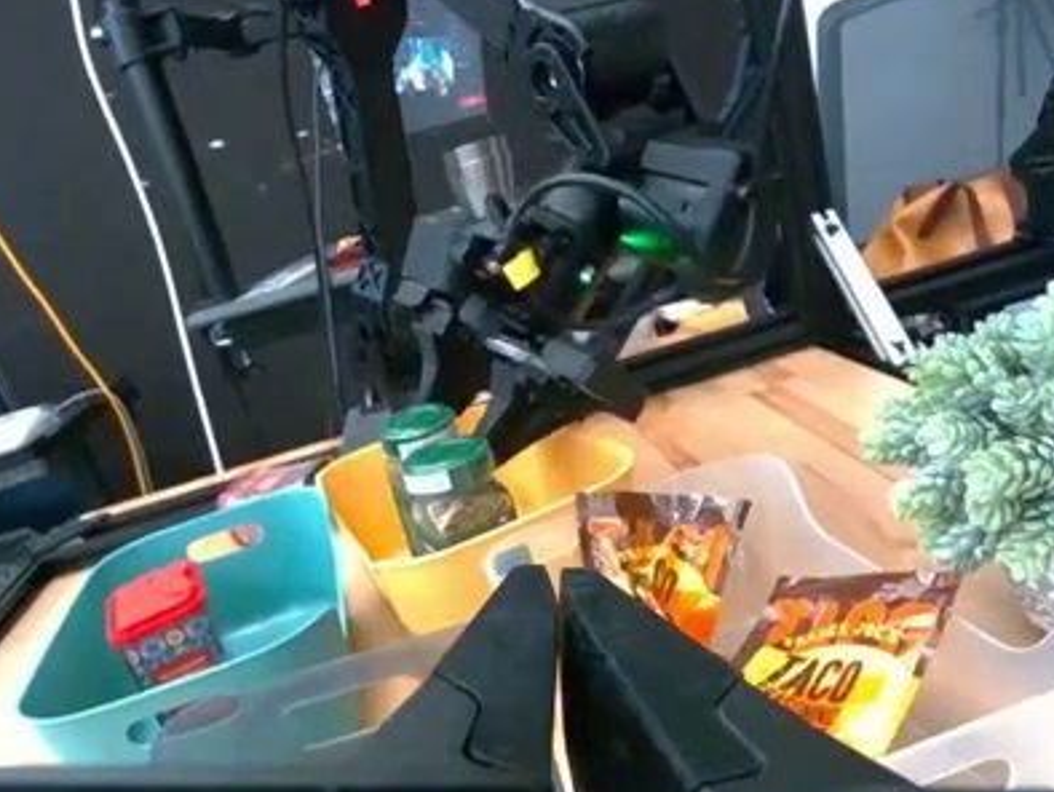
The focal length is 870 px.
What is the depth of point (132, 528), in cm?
81.2
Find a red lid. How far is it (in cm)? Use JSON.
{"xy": [161, 598], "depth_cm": 42.1}
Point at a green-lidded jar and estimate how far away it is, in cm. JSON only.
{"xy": [458, 504], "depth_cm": 41.7}
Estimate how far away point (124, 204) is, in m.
2.721
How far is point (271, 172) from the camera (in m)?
2.777
